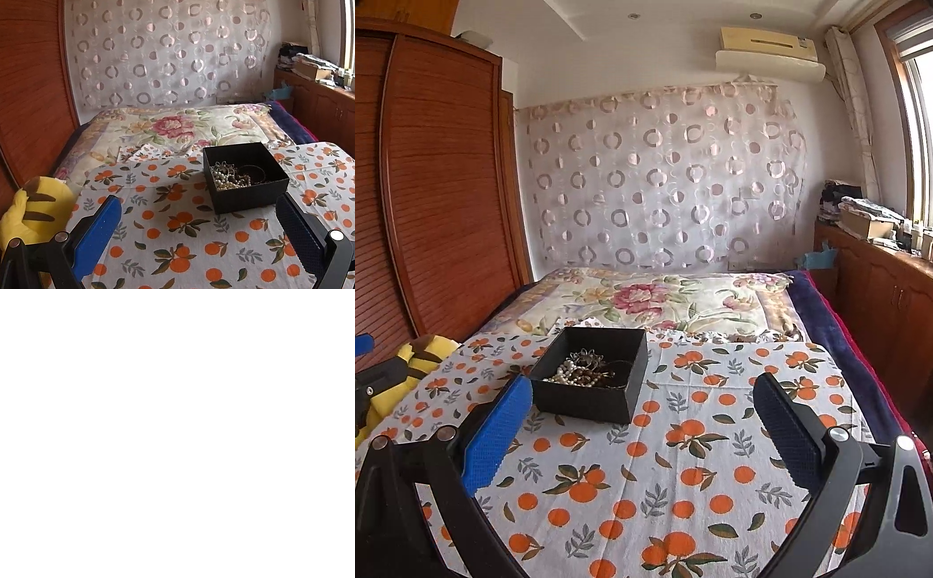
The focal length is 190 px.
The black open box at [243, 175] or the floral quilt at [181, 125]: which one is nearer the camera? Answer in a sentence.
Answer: Between the black open box at [243, 175] and the floral quilt at [181, 125], the one closer to the camera is the black open box.
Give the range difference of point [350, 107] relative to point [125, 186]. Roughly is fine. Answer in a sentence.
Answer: Point [350, 107] is more remote from the camera than point [125, 186] by 62 cm.
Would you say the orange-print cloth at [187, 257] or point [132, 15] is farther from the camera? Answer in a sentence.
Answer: Of the orange-print cloth at [187, 257] and point [132, 15], the one sitting further away is point [132, 15].
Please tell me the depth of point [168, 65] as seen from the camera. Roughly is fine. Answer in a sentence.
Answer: Relative to the camera, point [168, 65] sits at a depth of 200 cm.
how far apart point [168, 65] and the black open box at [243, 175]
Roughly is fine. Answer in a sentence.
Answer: The direct distance between point [168, 65] and the black open box at [243, 175] works out to 190 cm.
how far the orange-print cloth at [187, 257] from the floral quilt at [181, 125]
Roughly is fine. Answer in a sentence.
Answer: distance from the orange-print cloth at [187, 257] to the floral quilt at [181, 125] is roughly 103 cm
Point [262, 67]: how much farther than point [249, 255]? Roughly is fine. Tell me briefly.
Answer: Relative to point [249, 255], point [262, 67] is further back by 180 cm.
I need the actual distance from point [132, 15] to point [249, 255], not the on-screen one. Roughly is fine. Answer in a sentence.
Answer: The vector from point [132, 15] to point [249, 255] has a length of 219 cm.
